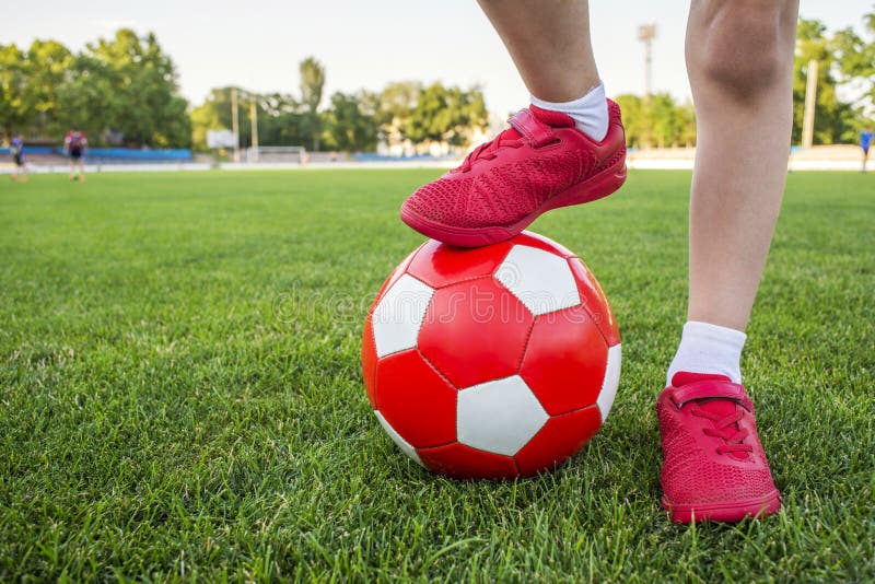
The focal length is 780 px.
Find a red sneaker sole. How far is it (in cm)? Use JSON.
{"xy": [506, 233], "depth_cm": 67.3}
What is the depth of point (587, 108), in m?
0.666
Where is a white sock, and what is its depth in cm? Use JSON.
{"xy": [584, 112], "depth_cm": 66.6}
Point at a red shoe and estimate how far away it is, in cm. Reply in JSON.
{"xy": [520, 178], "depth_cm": 66.6}
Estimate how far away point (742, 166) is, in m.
0.656
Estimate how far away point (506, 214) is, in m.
0.664
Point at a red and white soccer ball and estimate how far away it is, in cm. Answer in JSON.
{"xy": [491, 357], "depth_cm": 63.8}
